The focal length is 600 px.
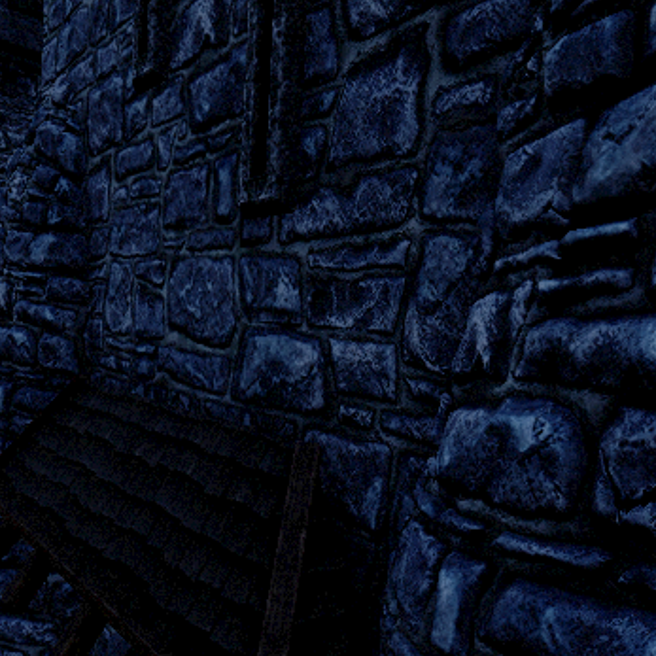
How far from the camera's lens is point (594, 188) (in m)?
2.28

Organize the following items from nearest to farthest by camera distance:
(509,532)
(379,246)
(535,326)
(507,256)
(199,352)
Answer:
1. (509,532)
2. (535,326)
3. (507,256)
4. (379,246)
5. (199,352)

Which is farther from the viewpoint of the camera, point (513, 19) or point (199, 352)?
point (199, 352)

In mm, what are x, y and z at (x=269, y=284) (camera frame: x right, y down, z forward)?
(-418, -307, 4694)

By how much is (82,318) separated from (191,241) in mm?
2672

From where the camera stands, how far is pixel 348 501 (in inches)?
152

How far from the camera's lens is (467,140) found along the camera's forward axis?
3.29 m

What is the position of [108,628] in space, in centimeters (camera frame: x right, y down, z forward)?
(-246, 344, 690)

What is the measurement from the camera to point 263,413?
4.68 m

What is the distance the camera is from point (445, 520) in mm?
2667

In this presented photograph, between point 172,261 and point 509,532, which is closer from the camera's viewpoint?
point 509,532

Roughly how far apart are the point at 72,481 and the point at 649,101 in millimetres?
5588

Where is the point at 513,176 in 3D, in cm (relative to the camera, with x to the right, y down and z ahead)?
(88, -70, 283)

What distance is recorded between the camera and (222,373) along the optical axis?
5.18m

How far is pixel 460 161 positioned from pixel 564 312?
126 cm

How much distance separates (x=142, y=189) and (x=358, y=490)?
4.17m

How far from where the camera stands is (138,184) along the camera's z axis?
661 cm

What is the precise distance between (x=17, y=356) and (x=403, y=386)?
6.03m

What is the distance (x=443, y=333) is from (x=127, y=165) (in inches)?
188

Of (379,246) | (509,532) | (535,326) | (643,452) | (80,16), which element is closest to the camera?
(643,452)

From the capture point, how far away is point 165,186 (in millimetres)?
6130

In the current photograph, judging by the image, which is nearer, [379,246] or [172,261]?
[379,246]

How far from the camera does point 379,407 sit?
3704 mm
